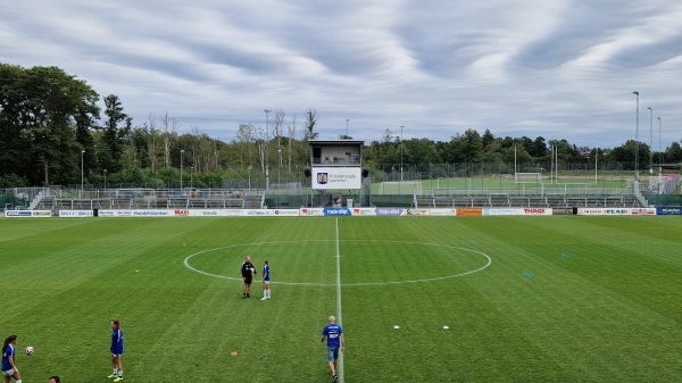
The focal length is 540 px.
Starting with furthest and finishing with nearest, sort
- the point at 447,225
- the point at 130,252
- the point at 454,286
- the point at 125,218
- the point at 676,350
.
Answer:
1. the point at 125,218
2. the point at 447,225
3. the point at 130,252
4. the point at 454,286
5. the point at 676,350

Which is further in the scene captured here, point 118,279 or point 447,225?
point 447,225

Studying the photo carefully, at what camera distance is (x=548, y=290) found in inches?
860

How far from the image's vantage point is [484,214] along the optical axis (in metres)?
58.4

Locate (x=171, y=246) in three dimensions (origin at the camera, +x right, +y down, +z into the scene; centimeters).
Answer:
(-1107, 355, 3516)

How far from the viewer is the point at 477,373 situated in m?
13.3

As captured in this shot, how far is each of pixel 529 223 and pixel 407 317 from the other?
34721 mm

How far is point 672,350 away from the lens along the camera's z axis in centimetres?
1477

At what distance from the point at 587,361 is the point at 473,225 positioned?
112ft

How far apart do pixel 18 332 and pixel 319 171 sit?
4551 cm

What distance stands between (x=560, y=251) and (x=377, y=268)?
40.6 feet

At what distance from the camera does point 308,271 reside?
26156 mm

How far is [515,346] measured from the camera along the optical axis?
49.9 ft

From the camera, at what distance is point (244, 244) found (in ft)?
117

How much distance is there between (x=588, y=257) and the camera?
29.8 metres

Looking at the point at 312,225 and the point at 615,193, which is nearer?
the point at 312,225

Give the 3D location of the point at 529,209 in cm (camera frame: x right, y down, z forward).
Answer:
(2045, 198, 5866)

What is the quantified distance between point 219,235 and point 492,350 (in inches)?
1147

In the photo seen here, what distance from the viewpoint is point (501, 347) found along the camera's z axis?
15133mm

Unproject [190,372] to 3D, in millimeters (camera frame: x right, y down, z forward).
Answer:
(-3759, 4511, 13469)

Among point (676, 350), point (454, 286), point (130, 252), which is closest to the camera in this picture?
point (676, 350)

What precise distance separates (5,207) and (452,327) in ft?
210

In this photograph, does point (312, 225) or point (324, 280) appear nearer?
point (324, 280)
